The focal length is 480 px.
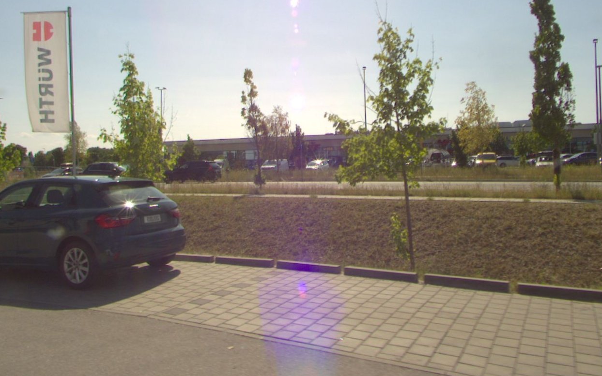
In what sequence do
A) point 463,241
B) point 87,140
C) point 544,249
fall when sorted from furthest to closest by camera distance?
point 87,140 → point 463,241 → point 544,249

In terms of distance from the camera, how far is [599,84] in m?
32.1

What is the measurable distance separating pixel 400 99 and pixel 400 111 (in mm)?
293

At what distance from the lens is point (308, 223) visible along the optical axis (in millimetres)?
14924

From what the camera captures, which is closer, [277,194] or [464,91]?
[277,194]

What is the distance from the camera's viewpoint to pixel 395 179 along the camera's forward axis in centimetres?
1138

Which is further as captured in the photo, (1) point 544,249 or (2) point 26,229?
(1) point 544,249

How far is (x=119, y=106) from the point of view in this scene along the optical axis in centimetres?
1383

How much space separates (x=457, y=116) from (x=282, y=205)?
1037 inches

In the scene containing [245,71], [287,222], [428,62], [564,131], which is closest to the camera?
[428,62]

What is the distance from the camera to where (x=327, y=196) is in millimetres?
18789

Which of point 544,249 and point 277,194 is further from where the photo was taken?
point 277,194

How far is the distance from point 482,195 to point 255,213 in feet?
26.7

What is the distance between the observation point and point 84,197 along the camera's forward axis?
6.24 meters

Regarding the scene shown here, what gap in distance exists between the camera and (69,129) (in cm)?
1585

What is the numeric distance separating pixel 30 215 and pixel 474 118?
35.4 meters

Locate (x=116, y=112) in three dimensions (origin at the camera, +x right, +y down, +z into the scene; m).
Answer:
(-5.41, -2.12, 13.77)

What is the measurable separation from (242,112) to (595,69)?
105 feet

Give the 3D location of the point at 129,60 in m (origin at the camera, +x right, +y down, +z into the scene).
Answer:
(-5.10, -3.65, 13.88)

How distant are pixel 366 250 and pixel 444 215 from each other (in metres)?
2.58

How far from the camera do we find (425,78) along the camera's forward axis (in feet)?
33.1

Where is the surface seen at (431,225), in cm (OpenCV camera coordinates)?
(369, 102, 1360)

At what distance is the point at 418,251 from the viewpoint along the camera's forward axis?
1275cm
